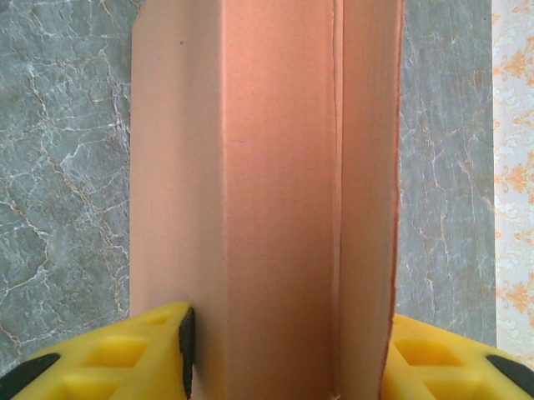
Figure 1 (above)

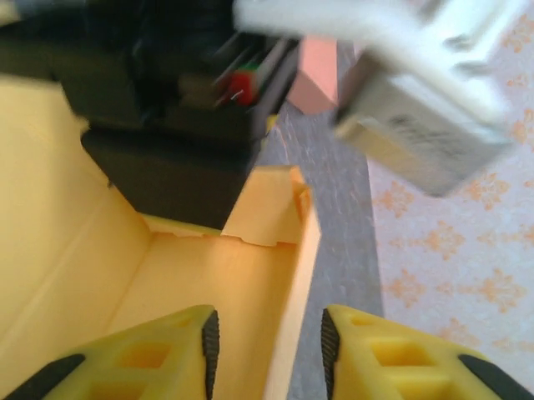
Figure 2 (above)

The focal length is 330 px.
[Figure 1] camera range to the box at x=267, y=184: 0.08 m
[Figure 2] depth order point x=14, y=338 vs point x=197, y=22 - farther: point x=14, y=338
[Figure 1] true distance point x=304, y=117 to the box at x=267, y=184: 0.02 m
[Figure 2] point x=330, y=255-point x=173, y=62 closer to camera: point x=173, y=62
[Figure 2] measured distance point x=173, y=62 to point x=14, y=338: 0.14 m
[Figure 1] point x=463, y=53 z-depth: 0.37 m
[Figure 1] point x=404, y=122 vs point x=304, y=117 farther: point x=404, y=122
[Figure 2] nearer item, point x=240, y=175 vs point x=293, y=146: point x=240, y=175
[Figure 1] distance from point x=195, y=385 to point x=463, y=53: 0.43 m
